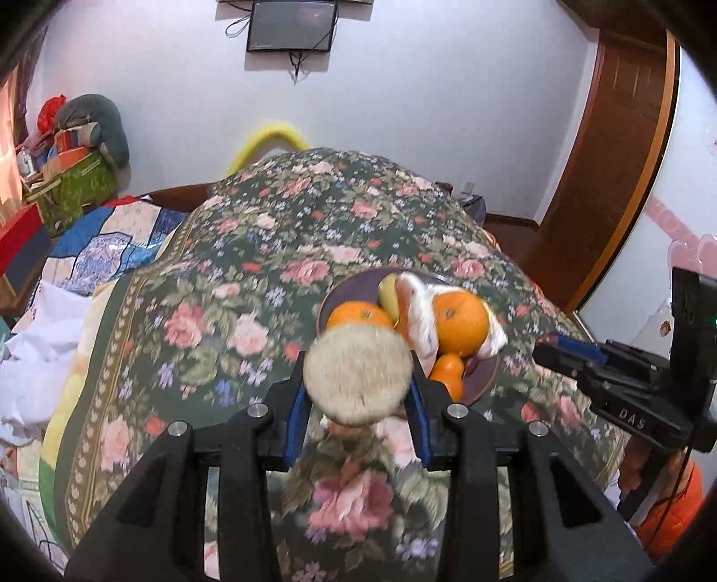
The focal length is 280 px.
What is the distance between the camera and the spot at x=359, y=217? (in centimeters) 49 centimeters
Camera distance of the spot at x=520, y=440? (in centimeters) 6 centimeters
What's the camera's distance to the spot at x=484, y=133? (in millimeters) 1428 millimeters
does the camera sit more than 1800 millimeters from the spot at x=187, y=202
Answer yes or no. no
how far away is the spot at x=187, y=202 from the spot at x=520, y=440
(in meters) 0.98 meters
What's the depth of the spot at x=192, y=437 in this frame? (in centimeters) 6 centimeters
